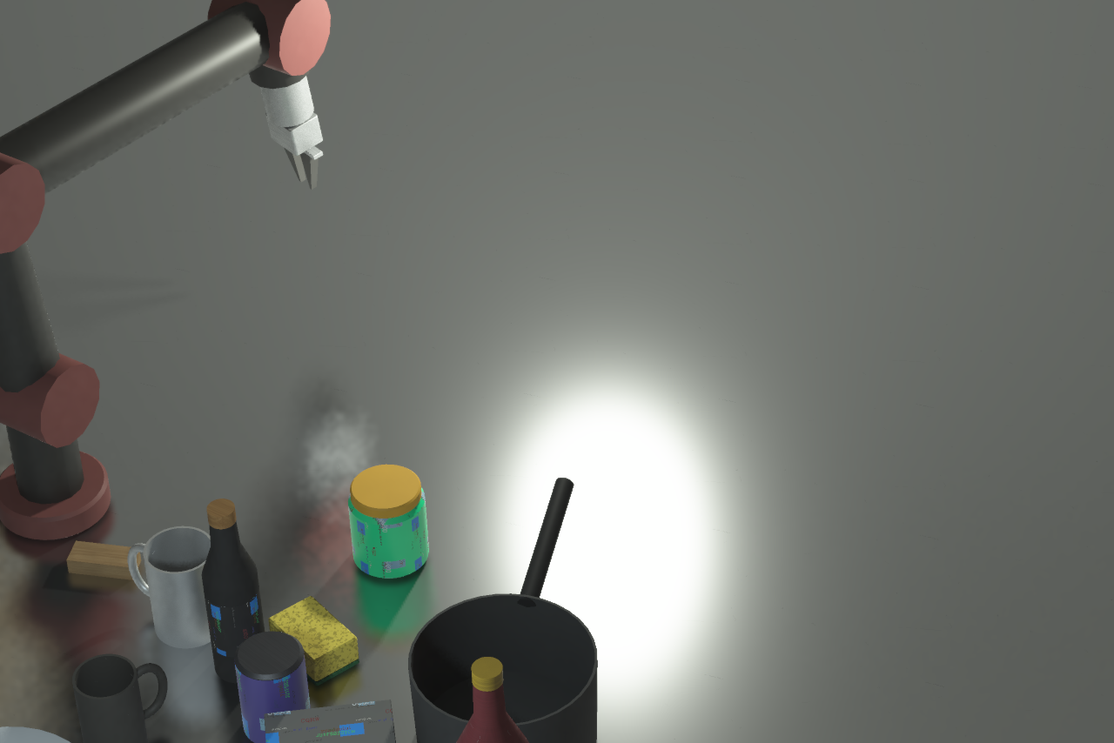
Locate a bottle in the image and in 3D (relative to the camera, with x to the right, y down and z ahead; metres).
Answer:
(229, 589), at (-0.351, 0.234, 3.085)

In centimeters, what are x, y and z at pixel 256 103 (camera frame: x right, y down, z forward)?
(-42.7, -38.0, 408.4)

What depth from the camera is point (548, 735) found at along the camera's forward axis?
2.975m

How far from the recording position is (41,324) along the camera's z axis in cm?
321.4

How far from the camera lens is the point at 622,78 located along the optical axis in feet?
13.481

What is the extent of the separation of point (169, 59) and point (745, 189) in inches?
35.97

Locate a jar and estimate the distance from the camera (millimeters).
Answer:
(388,521), 3240 millimeters

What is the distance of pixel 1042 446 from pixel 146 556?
1075 mm

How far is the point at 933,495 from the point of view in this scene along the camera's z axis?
338.5cm

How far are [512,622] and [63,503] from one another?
59.1cm

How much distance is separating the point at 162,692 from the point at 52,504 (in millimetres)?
366

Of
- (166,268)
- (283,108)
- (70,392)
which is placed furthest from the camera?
(166,268)

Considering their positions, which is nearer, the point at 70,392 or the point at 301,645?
the point at 301,645

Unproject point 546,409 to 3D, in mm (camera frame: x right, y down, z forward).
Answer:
(-13, 46, 3530)

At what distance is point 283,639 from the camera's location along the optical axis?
120.66 inches

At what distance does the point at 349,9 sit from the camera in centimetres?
427.9

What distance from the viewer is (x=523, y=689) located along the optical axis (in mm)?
3146

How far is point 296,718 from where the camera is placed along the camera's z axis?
9.927ft

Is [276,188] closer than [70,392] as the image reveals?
No
